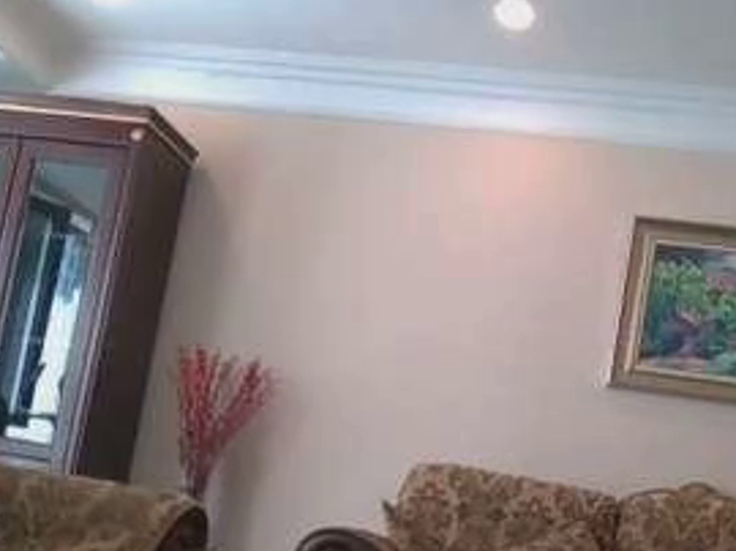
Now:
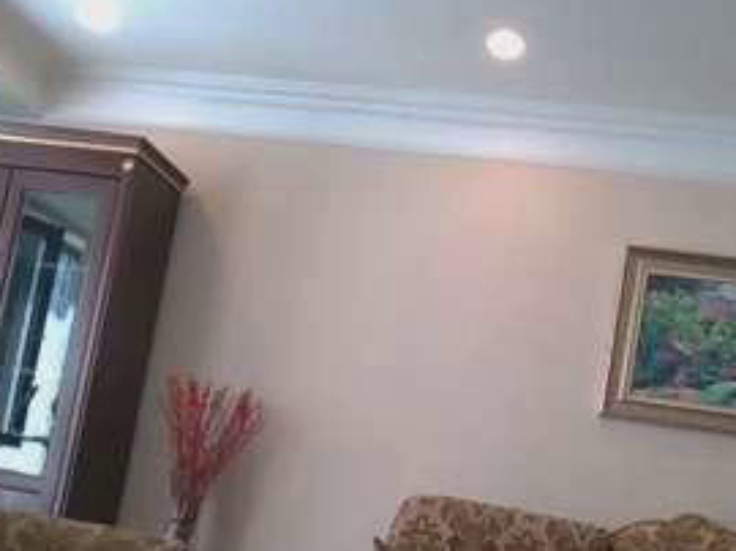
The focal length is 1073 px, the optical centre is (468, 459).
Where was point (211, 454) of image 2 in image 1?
[219, 423]
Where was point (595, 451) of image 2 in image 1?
[602, 421]
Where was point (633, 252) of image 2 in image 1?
[641, 223]
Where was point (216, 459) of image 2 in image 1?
[224, 428]
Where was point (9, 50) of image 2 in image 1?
[18, 22]
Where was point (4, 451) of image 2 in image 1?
[11, 429]
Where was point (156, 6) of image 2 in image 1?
out of view
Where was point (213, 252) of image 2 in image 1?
[222, 224]
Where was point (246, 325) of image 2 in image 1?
[254, 297]
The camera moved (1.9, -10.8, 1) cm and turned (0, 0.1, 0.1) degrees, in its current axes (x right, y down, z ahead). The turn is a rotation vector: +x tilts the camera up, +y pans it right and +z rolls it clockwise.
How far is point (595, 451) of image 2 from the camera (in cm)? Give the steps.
Same point in image 1: (602, 421)
Lens distortion: small
Without the rotation = (602, 421) rotated by (0, -0.1, -0.1) degrees = (600, 421)
Parallax in y = 421 − 451 = -30 px
Pixels from centre = 421 − 459 = -38 px
Depth = (focal length × move down − pixels from centre × move ahead) / parallax = (1073 × (-10.8) − (-38) × 1) / (-30) = (-11588.4 − (-38)) / (-30) = -11550.4 / (-30) = 385.0 cm
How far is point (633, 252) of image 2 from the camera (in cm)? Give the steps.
Same point in image 1: (641, 223)
Lens distortion: small
Without the rotation = (641, 223) rotated by (0, -0.1, -0.1) degrees = (639, 223)
Parallax in y = 223 − 252 = -29 px
Pixels from centre = 223 − 459 = -236 px
Depth = (focal length × move down − pixels from centre × move ahead) / parallax = (1073 × (-10.8) − (-236) × 1) / (-29) = (-11588.4 − (-236)) / (-29) = -11352.4 / (-29) = 391.5 cm
